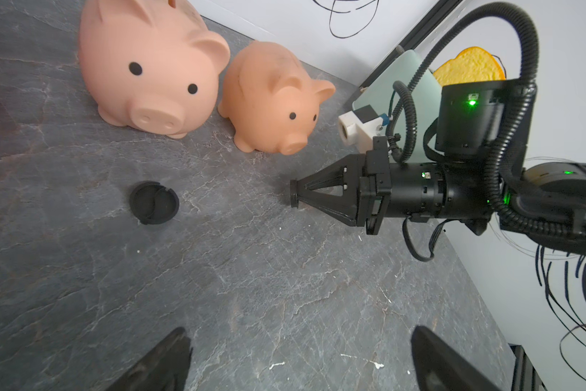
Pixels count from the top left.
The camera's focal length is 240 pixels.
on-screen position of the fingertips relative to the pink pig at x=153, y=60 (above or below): Below.
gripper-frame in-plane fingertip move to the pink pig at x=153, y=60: Left: 10.0 centimeters, then up: 9.3 centimeters.
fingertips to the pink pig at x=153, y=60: 18.3 centimeters.
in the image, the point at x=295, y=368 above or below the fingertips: Below.
